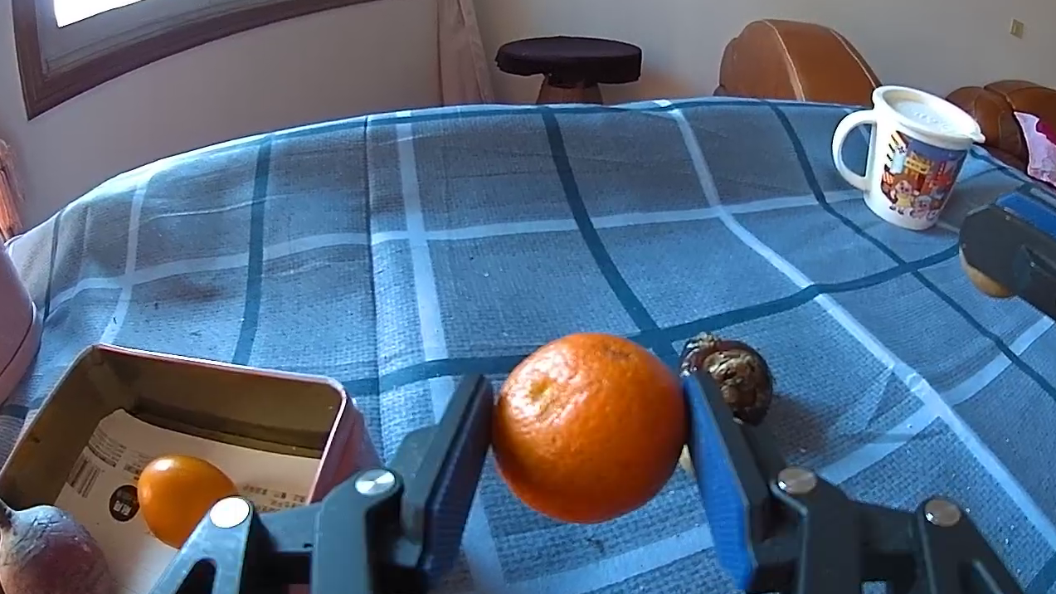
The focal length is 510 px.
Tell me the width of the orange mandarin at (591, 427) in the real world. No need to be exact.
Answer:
4 centimeters
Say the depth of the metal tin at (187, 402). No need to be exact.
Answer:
16 centimeters
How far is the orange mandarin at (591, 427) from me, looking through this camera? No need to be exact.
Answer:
10 centimeters
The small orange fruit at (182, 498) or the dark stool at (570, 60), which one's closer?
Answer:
the small orange fruit
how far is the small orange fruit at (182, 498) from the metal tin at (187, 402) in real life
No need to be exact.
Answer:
6 centimeters
